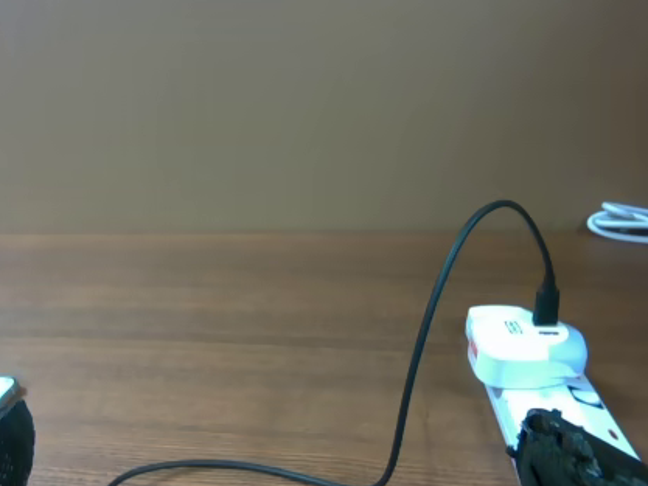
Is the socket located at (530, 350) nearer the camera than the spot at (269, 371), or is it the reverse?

Going with the socket located at (530, 350).

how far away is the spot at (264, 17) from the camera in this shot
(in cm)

Close to 53.4 cm.

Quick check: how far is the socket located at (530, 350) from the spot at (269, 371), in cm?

Best guess: 18.7 cm.

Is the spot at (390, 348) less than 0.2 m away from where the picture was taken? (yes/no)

No

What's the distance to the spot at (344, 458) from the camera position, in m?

Its depth is about 0.319 m.

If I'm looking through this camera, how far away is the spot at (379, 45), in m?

0.548 m or so.

